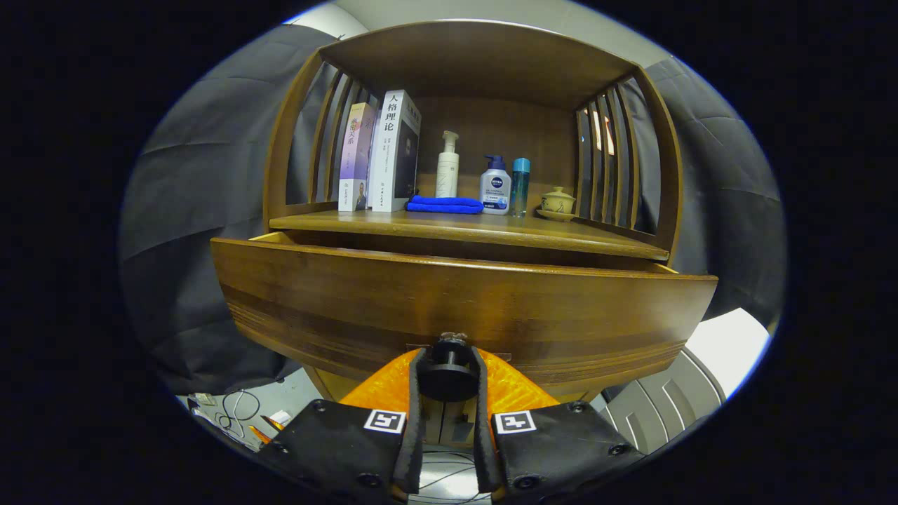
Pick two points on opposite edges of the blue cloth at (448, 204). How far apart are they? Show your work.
Real size ≈ 13.4 cm
Endpoints: (408, 202), (483, 207)
Size in pixels = sqrt((483 - 408)^2 + (207 - 202)^2) = 75 px
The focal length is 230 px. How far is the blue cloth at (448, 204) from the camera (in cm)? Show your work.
Depth = focal length * real size / size in pixels = 230 * 13.4 / 75 = 41.1 cm
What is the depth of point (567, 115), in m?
0.444
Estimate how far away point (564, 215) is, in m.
0.434
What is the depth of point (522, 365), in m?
0.149
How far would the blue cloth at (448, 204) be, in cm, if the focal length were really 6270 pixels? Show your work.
Depth = focal length * real size / size in pixels = 6270 * 13.4 / 75 = 1120.2 cm
